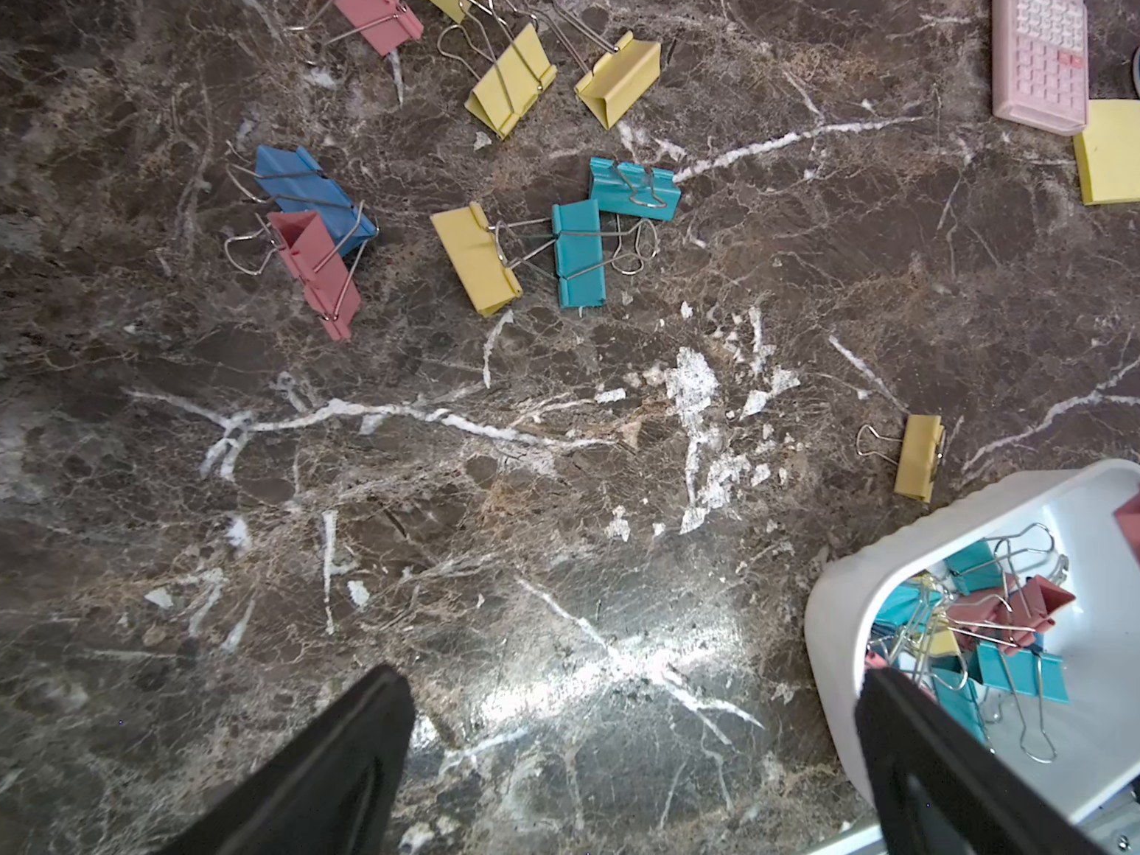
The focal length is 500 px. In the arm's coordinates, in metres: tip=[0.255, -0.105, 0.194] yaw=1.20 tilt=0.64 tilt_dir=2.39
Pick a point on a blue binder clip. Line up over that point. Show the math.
Blue binder clip: pixel (623, 193)
Spot straight below the gripper: (544, 552)
Error right in the image ~ 0.039 m
Error up in the image ~ 0.187 m
Image right, in the arm's axes = (cos(yaw), sin(yaw)) = (cos(1.20), sin(1.20)) = (0.362, 0.932)
Image up, in the arm's axes = (-sin(yaw), cos(yaw)) = (-0.932, 0.362)
Move = error right * image right + error up * image up = 0.039 * (0.362, 0.932) + 0.187 * (-0.932, 0.362) = (-0.160, 0.104) m
Target = tip + move = (0.255, -0.105) + (-0.160, 0.104) = (0.095, -0.001) m
Length of the move = sqrt((-0.160)**2 + 0.104**2) = 0.191 m
Lined up already (within 0.02 m)? 0.191 >= 0.02, so no
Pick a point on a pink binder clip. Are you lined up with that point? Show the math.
Pink binder clip: pixel (303, 239)
Spot straight below the gripper: (544, 552)
Error right in the image ~ -0.106 m
Error up in the image ~ 0.132 m
Image right, in the arm's axes = (cos(yaw), sin(yaw)) = (cos(1.20), sin(1.20)) = (0.362, 0.932)
Image up, in the arm's axes = (-sin(yaw), cos(yaw)) = (-0.932, 0.362)
Move = error right * image right + error up * image up = -0.106 * (0.362, 0.932) + 0.132 * (-0.932, 0.362) = (-0.161, -0.051) m
Target = tip + move = (0.255, -0.105) + (-0.161, -0.051) = (0.094, -0.156) m
Length of the move = sqrt((-0.161)**2 + (-0.051)**2) = 0.169 m
Lined up (within 0.02 m)? 0.169 >= 0.02, so no
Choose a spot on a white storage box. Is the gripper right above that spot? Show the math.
White storage box: pixel (1133, 650)
Spot straight below the gripper: (544, 552)
Error right in the image ~ 0.390 m
Error up in the image ~ -0.073 m
Image right, in the arm's axes = (cos(yaw), sin(yaw)) = (cos(1.20), sin(1.20)) = (0.362, 0.932)
Image up, in the arm's axes = (-sin(yaw), cos(yaw)) = (-0.932, 0.362)
Move = error right * image right + error up * image up = 0.390 * (0.362, 0.932) + (-0.073) * (-0.932, 0.362) = (0.209, 0.337) m
Target = tip + move = (0.255, -0.105) + (0.209, 0.337) = (0.464, 0.232) m
Length of the move = sqrt(0.209**2 + 0.337**2) = 0.397 m
Lined up (within 0.02 m)? 0.397 >= 0.02, so no
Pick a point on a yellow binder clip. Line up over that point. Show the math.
Yellow binder clip: pixel (613, 82)
Spot straight below the gripper: (544, 552)
Error right in the image ~ 0.032 m
Error up in the image ~ 0.245 m
Image right, in the arm's axes = (cos(yaw), sin(yaw)) = (cos(1.20), sin(1.20)) = (0.362, 0.932)
Image up, in the arm's axes = (-sin(yaw), cos(yaw)) = (-0.932, 0.362)
Move = error right * image right + error up * image up = 0.032 * (0.362, 0.932) + 0.245 * (-0.932, 0.362) = (-0.217, 0.119) m
Target = tip + move = (0.255, -0.105) + (-0.217, 0.119) = (0.038, 0.014) m
Length of the move = sqrt((-0.217)**2 + 0.119**2) = 0.247 m
Lined up already (within 0.02 m)? 0.247 >= 0.02, so no
